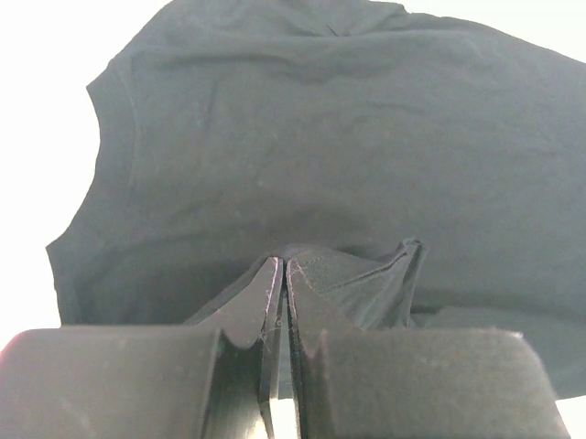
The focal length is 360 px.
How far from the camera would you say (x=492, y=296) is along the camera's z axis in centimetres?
35.7

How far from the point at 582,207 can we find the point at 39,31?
0.554 m

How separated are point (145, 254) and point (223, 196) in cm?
7.6

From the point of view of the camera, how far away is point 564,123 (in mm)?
406

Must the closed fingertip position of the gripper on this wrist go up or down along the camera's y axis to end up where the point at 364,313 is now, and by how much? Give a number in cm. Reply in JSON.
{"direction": "down", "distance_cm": 6.1}

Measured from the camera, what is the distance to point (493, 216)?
36.6cm

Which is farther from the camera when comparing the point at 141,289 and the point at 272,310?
the point at 141,289

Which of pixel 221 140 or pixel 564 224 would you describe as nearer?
pixel 221 140

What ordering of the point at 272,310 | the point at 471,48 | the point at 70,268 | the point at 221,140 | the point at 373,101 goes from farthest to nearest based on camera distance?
the point at 471,48 → the point at 373,101 → the point at 221,140 → the point at 70,268 → the point at 272,310

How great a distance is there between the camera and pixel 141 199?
277 mm

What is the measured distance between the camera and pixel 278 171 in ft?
1.014

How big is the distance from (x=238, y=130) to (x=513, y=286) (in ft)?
1.033

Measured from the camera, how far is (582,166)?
40.8 centimetres

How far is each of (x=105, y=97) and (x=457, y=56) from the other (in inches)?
13.53

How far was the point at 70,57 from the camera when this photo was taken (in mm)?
273

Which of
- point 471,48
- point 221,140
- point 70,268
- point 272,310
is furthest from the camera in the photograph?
point 471,48

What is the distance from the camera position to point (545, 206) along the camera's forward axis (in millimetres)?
387

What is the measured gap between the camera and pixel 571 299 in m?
0.384

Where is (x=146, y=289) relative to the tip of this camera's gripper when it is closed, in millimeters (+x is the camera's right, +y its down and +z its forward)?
(-105, 33, 122)

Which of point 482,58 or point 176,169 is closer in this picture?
point 176,169

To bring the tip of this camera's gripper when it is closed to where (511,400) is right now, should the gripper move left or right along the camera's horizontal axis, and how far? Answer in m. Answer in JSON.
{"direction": "right", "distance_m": 0.020}

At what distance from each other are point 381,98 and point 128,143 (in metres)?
0.231

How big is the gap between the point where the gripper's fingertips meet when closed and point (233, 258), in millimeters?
149

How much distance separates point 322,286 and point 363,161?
122 millimetres

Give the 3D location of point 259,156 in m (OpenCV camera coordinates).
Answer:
(-0.022, -0.056, 0.306)

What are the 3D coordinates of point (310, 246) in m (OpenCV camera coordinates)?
(0.021, 0.020, 0.309)

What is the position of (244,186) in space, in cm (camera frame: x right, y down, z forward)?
(-3.5, -3.1, 30.0)
